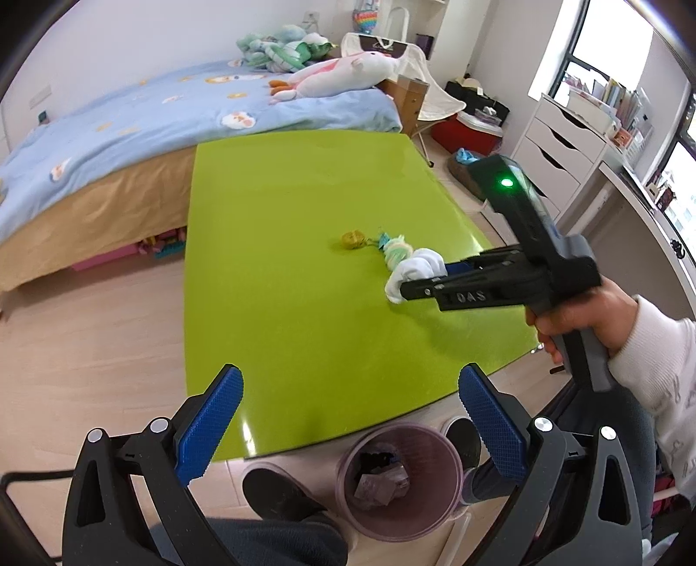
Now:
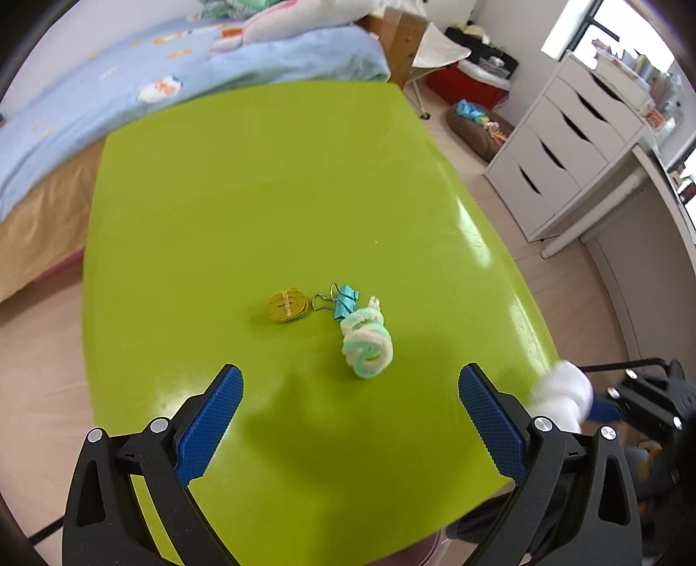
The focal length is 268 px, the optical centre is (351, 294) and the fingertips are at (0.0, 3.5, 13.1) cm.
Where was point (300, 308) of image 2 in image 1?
[361, 240]
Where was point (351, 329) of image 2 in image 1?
[389, 247]
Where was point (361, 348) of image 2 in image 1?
[396, 254]
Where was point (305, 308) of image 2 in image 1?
[363, 241]
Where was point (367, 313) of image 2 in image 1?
[397, 240]
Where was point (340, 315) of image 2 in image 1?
[382, 245]
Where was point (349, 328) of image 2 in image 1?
[388, 247]
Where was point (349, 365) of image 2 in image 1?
[390, 268]
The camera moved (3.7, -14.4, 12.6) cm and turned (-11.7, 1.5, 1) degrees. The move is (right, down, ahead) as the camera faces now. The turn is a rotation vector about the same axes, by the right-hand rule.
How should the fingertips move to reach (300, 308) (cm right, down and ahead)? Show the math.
Same point in image 1: (361, 240)
Lens distortion: small
Corrected for the turn = (361, 240) rotated by (11.7, -1.5, -1) degrees = (353, 180)
Shift in y = 180 - 308 = -128 px
Pixels from centre = 180 - 294 = -114 px
Depth = (focal length · move down - pixels from centre · move ahead) / shift = (268 · (-14.4) - (-114) · 12.6) / (-128) = (-3859.2 - (-1436.4)) / (-128) = -2422.8 / (-128) = 18.9 cm
Right of the camera = (x - centre x) · depth / focal length = (300 - 351) · 18.9 / 268 = -3.6 cm
Down from the camera = (y - centre y) · depth / focal length = (308 - 294) · 18.9 / 268 = 1.0 cm
Offset = (right, down, depth) - fingertips = (-3.6, 1.0, 18.9) - (0.0, 3.5, 13.1) = (-3.6, -2.5, 5.8) cm
Would the fingertips close on that exact spot? no
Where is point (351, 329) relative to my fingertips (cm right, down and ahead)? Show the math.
Same point in image 1: (389, 247)
Lens distortion: small
Corrected for the turn = (389, 247) rotated by (11.7, -1.5, -1) degrees = (383, 187)
Shift in y = 187 - 329 = -142 px
Pixels from centre = 187 - 294 = -107 px
Depth = (focal length · move down - pixels from centre · move ahead) / shift = (268 · (-14.4) - (-107) · 12.6) / (-142) = (-3859.2 - (-1348.2)) / (-142) = -2511 / (-142) = 17.7 cm
Right of the camera = (x - centre x) · depth / focal length = (351 - 351) · 17.7 / 268 = 0.0 cm
Down from the camera = (y - centre y) · depth / focal length = (329 - 294) · 17.7 / 268 = 2.3 cm
Offset = (right, down, depth) - fingertips = (0.0, 2.3, 17.7) - (0.0, 3.5, 13.1) = (0.0, -1.2, 4.6) cm
Would the fingertips close on that exact spot? no
